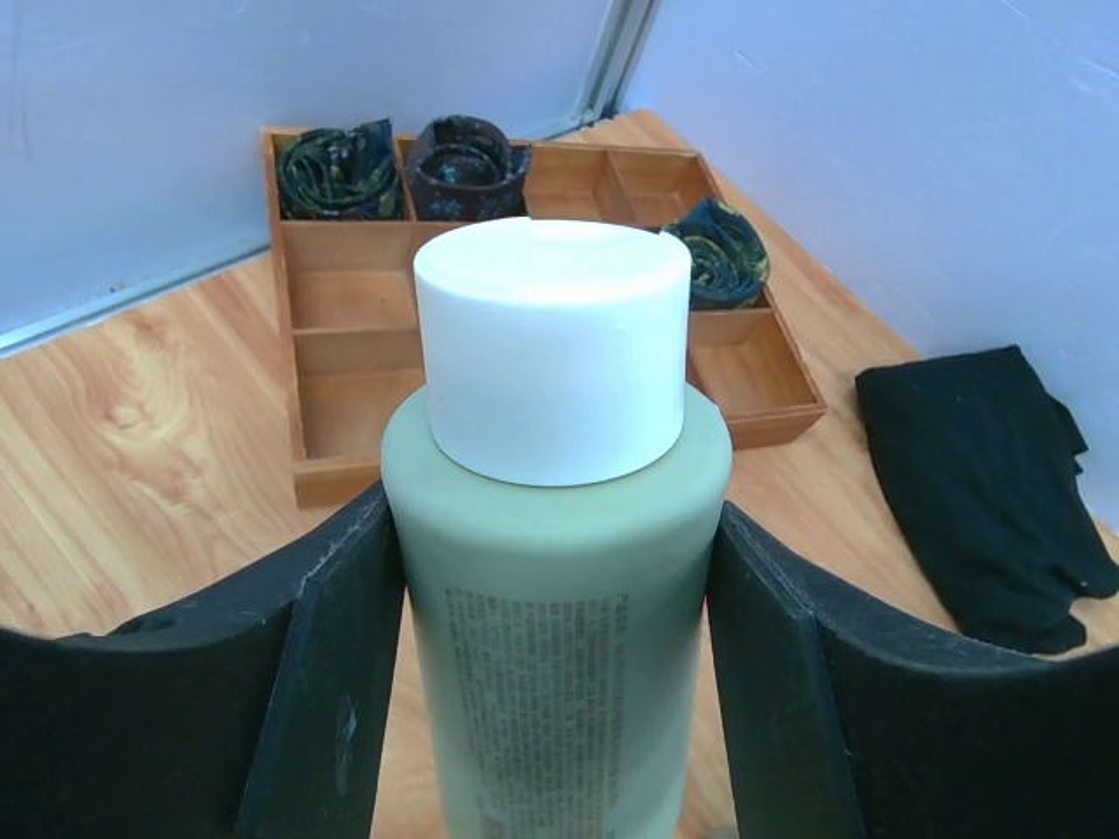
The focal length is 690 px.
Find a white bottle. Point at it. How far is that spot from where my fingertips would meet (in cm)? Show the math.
Where the fingertips would meet: pixel (566, 511), depth ~ 14.9 cm
White bottle: pixel (556, 464), depth ~ 10.5 cm
Forward = object depth - fingertip depth = 10.5 - 14.9 = -4.4 cm
Right of the fingertips ~ -0.1 cm
Down from the fingertips ~ -1.3 cm
Straight-line distance = sqrt(forward**2 + right**2 + down**2) = sqrt((-4.4)**2 + (-0.1)**2 + (-1.3)**2) = 4.6 cm
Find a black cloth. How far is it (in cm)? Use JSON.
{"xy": [973, 446], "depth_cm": 49.8}
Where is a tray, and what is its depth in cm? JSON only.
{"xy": [343, 271], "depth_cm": 45.8}
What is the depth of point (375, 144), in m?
0.44
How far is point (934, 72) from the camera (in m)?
0.49
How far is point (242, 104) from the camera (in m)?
0.42
